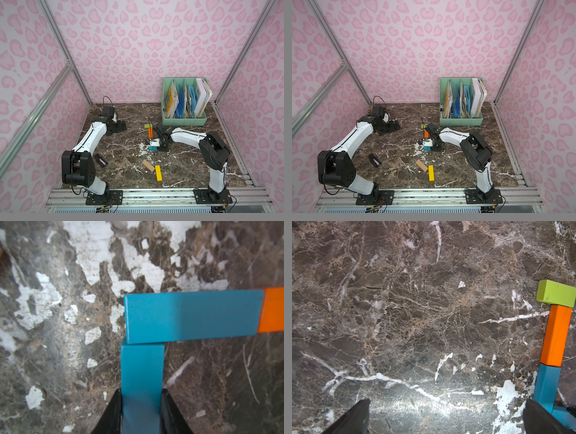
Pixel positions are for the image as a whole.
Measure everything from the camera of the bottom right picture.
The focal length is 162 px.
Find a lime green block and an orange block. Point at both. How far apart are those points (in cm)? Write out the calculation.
Lime green block: at (557, 297), depth ≈ 24.7 cm
Orange block: at (556, 335), depth ≈ 25.3 cm
Difference in the image plane ≈ 5.6 cm
Depth difference = 25.3 - 24.7 = 0.6 cm
Straight-line distance = √(difference in the image plane² + depth difference²) = √(5.6² + 0.6²) = 5.6 cm
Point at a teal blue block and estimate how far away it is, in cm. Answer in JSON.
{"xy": [547, 385], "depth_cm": 25.6}
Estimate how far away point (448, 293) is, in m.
0.219
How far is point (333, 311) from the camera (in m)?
0.187
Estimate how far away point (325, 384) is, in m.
0.192
